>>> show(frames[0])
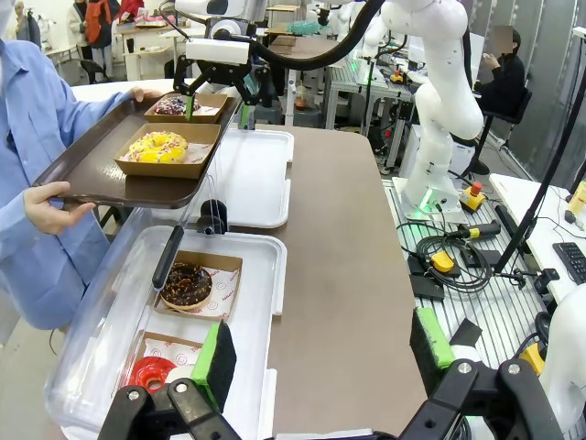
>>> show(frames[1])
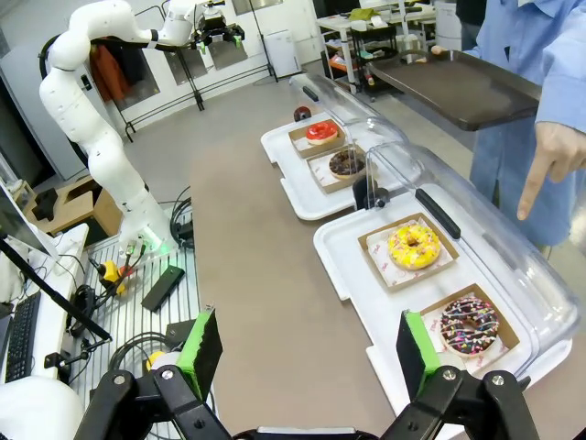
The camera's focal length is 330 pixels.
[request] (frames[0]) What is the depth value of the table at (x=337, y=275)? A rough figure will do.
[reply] It's roughly 624 mm from the lens.
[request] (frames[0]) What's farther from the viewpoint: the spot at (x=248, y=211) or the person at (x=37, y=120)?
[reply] The farther one is the spot at (x=248, y=211).
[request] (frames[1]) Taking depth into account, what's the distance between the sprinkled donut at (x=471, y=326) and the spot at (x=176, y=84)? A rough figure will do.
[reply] My estimate is 4081 mm.
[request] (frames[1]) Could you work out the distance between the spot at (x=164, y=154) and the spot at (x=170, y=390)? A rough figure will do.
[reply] About 3298 mm.
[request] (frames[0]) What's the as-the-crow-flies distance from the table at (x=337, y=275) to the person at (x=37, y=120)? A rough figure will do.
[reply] approx 628 mm
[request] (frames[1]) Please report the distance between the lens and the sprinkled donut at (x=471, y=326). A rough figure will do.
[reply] Maybe 435 mm.
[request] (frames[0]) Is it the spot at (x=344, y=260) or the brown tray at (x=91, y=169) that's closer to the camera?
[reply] The brown tray at (x=91, y=169) is in front.
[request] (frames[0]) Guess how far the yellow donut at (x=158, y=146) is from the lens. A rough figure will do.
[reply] Approximately 452 mm.
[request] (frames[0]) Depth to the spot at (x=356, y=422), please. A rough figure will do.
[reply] Somewhere near 412 mm.
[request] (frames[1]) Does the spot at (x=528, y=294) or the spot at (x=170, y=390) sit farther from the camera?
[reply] I'd go with the spot at (x=528, y=294).
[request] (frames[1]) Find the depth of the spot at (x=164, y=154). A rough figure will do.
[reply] 3052 mm from the camera.
